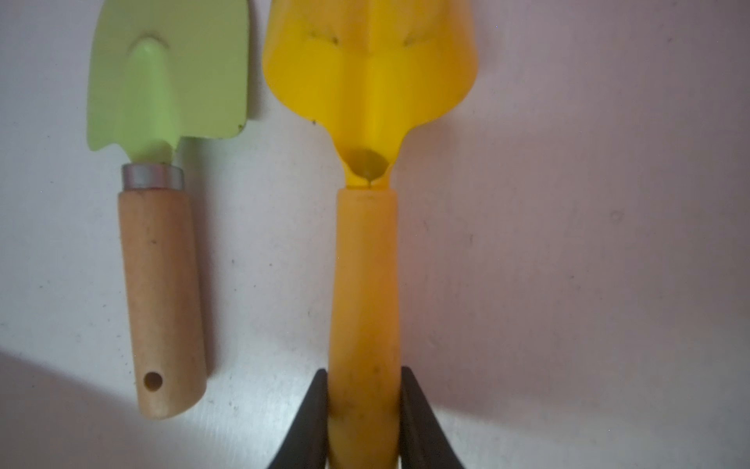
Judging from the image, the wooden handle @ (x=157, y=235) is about 7.9 cm long.
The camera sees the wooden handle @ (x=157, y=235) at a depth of 9.4 cm.
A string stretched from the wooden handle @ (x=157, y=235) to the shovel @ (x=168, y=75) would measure 5.6 cm.
